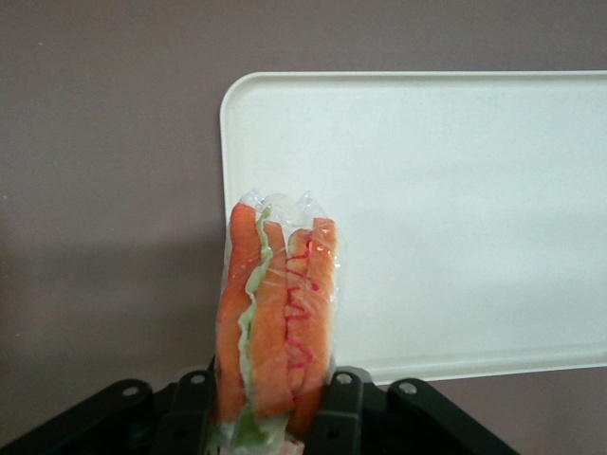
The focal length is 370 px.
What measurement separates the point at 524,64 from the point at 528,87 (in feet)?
0.06

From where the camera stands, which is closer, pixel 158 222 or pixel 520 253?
pixel 158 222

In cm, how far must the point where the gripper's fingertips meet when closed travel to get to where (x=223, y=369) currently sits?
5.4

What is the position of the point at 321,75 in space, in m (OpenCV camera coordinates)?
(0.013, -0.127, 0.296)

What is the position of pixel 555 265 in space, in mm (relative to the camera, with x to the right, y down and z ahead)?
(232, 31, 339)

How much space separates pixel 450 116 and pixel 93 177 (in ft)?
0.98

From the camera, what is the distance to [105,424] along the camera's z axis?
0.315ft

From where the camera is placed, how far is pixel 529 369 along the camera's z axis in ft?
1.14

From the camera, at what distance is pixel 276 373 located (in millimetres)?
105

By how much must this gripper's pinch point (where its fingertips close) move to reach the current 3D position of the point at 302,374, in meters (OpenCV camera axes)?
(0.011, -0.012, -0.059)

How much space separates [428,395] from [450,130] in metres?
0.26

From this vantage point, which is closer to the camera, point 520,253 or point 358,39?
point 358,39

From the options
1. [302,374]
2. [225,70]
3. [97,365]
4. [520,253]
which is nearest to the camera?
[302,374]

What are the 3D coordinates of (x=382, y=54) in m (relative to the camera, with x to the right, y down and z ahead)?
(0.063, -0.147, 0.302)

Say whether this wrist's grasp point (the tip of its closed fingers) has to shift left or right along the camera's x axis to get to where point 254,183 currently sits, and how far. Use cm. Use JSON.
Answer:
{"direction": "left", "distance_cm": 3.0}

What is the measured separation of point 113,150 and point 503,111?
0.33 metres

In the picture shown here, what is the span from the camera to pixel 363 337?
0.33 meters

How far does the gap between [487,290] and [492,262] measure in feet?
0.09

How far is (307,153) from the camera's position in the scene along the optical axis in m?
0.30

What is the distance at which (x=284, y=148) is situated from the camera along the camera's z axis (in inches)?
11.90

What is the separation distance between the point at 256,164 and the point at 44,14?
19.2 cm

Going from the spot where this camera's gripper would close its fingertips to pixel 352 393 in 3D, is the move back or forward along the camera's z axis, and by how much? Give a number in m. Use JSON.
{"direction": "back", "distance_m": 0.054}

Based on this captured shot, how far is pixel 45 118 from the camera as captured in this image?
0.29 metres

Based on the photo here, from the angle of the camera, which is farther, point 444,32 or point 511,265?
point 511,265

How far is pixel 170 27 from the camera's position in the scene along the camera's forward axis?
0.28 metres

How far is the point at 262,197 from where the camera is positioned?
30.4 centimetres

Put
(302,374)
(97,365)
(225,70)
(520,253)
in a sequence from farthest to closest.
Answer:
(520,253)
(97,365)
(225,70)
(302,374)
